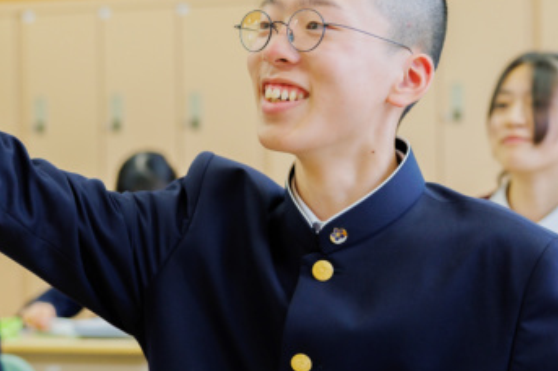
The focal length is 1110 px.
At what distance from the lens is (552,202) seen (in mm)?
2853

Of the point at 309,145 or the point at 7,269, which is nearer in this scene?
the point at 309,145

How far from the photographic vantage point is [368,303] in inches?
47.3

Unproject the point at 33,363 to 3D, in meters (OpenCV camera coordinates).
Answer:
(-0.75, 0.55, 3.35)

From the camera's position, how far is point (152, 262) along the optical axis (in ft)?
4.17

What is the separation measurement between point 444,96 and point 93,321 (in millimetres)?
2114

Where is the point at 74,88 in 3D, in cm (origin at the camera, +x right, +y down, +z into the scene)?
(-101, -48, 541)

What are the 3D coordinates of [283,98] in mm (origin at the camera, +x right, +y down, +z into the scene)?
(5, -98, 1251)

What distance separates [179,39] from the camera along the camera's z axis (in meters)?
5.28

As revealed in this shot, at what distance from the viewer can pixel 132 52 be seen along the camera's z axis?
5.34 metres

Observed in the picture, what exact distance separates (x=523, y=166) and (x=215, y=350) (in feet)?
5.64

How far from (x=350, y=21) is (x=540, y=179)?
1698mm

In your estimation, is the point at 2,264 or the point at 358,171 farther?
the point at 2,264

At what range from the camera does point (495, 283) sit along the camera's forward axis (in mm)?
1168

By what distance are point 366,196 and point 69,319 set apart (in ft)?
9.21

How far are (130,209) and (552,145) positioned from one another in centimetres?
175

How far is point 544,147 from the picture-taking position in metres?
2.79

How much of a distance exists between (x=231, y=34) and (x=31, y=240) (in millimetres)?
4095

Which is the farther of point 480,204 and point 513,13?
point 513,13

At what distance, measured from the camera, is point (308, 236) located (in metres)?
1.26

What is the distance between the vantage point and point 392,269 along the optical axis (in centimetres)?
122
